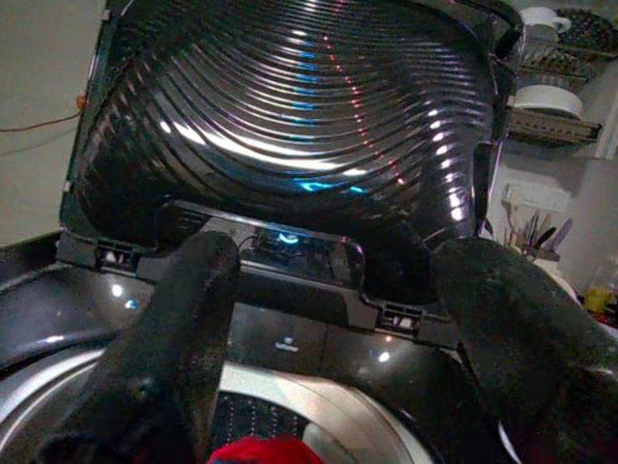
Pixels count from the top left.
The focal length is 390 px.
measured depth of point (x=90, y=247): 425 millimeters
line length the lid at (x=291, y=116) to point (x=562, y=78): 1139 millimeters
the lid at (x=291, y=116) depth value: 388 millimeters
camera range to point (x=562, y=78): 1158 millimeters
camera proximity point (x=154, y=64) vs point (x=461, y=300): point (x=461, y=300)
